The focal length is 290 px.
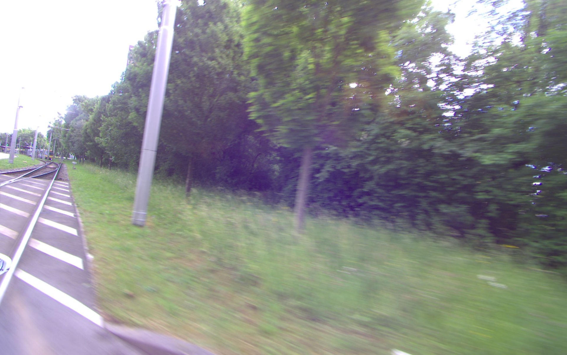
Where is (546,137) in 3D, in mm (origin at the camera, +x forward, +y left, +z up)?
(6818, -6117, 1079)

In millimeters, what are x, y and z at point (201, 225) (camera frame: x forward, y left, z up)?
(7484, 2139, -989)

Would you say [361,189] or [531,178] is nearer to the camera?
[531,178]

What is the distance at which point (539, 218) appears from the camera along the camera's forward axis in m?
7.64

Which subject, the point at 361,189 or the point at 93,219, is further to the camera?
the point at 361,189

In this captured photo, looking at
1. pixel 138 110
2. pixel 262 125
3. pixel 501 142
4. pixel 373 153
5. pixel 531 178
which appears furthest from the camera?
pixel 138 110

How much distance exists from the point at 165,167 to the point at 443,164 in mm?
30786

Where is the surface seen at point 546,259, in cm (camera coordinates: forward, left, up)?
(730, -656, -177)

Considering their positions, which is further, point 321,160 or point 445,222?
point 321,160

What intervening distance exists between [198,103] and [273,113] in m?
7.29

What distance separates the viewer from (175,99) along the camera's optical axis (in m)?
11.8

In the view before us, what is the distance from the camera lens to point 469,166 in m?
9.64

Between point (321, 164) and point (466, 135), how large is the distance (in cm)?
513

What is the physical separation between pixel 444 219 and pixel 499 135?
273 centimetres

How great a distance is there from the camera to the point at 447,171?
8.98 m

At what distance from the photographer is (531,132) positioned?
8.35 meters

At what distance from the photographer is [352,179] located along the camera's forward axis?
11913 millimetres

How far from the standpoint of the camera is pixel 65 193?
12.7 meters

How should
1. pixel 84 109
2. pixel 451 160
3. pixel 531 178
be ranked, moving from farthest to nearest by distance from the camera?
pixel 84 109 → pixel 451 160 → pixel 531 178

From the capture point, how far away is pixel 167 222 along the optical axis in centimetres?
835

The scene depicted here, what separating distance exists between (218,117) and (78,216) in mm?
6566

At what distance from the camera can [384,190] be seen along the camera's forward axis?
10.7m

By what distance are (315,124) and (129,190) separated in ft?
45.8
